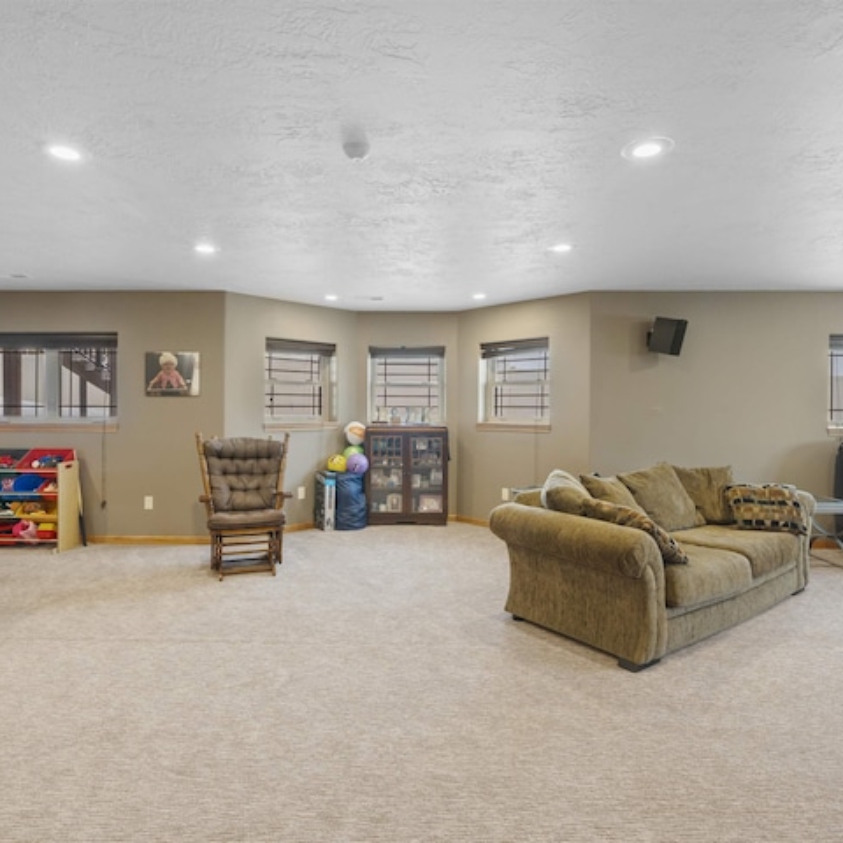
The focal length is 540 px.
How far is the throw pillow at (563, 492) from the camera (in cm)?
324.2
